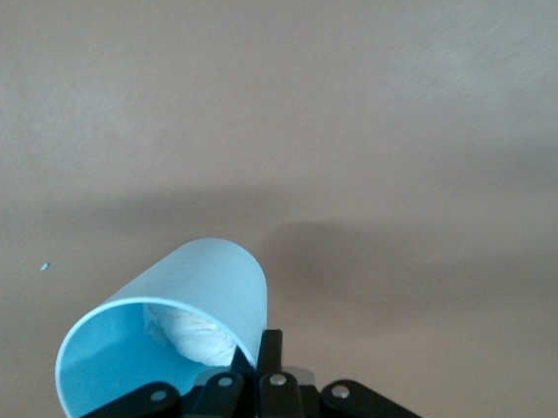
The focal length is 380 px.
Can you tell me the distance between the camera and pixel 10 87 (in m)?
0.268

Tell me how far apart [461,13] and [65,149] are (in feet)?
0.922

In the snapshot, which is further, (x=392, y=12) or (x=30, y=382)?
(x=30, y=382)

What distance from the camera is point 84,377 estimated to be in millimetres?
154

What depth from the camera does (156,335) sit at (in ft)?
0.674

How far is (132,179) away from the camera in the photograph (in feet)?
0.896

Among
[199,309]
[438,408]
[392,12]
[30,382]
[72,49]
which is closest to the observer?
[199,309]

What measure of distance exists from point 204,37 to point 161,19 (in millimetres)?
31

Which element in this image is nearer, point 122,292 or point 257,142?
point 122,292

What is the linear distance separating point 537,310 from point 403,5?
0.746ft

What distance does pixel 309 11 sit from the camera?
24.2cm

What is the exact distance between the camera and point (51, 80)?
0.264 meters

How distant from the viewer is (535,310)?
0.262 metres

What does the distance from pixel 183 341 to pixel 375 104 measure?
18.7 centimetres

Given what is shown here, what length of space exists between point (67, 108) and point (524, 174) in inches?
12.39

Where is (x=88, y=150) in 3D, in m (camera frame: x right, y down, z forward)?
(-0.135, -0.042, 0.271)

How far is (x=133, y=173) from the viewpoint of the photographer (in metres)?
0.272

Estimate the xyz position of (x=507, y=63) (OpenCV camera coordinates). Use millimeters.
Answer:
(144, -92, 234)

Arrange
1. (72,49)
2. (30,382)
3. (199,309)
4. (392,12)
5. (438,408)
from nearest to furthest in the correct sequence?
(199,309) → (392,12) → (72,49) → (438,408) → (30,382)

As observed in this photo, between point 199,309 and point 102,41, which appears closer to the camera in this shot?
point 199,309

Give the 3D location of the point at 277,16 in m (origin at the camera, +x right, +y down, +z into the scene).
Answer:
(-0.001, -0.125, 0.244)

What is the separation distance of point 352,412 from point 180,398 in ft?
0.167

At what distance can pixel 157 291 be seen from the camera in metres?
0.142
